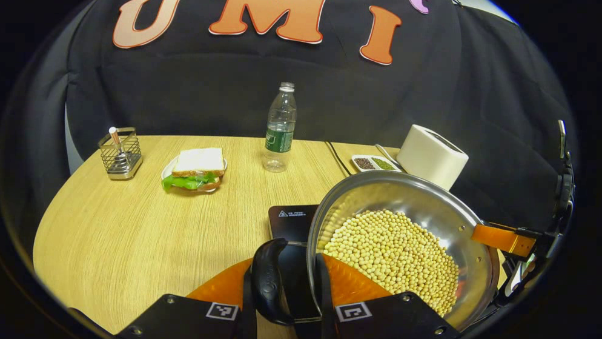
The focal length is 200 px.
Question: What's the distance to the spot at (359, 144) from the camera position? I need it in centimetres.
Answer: 70.0 centimetres

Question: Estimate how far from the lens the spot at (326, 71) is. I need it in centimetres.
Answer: 53.2 centimetres

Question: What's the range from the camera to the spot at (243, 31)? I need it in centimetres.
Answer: 41.4 centimetres

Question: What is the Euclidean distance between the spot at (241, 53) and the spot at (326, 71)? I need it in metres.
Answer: 0.270 metres

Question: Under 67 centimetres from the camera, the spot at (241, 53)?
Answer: Yes

